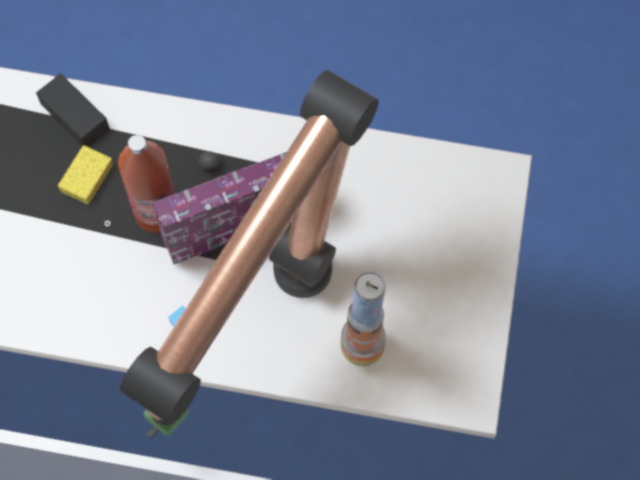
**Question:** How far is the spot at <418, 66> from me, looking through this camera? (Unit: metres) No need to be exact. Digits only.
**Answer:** 3.6

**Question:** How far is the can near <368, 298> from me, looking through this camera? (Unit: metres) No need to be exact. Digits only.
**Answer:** 2.1

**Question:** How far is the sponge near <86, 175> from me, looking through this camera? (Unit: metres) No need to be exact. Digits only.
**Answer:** 2.5

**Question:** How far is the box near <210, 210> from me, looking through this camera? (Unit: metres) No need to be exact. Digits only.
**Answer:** 2.3

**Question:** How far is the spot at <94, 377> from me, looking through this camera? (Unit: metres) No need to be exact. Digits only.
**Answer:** 3.2

